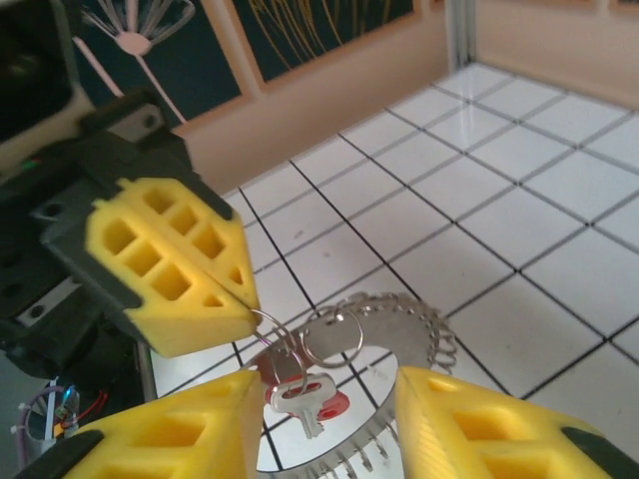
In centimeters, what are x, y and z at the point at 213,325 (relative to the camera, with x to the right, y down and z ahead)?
(-3.5, 2.7, 12.8)

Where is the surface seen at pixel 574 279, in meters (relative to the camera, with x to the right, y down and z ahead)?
(0.253, 0.036, 0.387)

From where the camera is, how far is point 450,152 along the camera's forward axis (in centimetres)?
57.9

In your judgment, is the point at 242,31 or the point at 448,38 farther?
the point at 448,38

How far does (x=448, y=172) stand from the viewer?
1.806ft

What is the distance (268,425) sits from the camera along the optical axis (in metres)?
0.374

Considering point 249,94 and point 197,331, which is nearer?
point 197,331

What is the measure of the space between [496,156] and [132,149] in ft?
1.697

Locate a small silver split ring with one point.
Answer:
(334, 334)

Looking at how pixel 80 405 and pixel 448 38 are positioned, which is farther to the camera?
pixel 448 38

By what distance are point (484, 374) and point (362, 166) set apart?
14.48 inches

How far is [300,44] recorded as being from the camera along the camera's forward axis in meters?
0.663

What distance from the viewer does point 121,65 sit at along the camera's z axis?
0.569m

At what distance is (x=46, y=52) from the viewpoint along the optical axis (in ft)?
0.370

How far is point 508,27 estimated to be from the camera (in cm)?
68.4

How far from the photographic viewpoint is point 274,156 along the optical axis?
0.739 m

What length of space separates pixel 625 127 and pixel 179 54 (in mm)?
634

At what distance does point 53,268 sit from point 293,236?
40.6cm

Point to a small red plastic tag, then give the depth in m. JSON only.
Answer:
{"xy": [334, 405], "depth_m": 0.157}
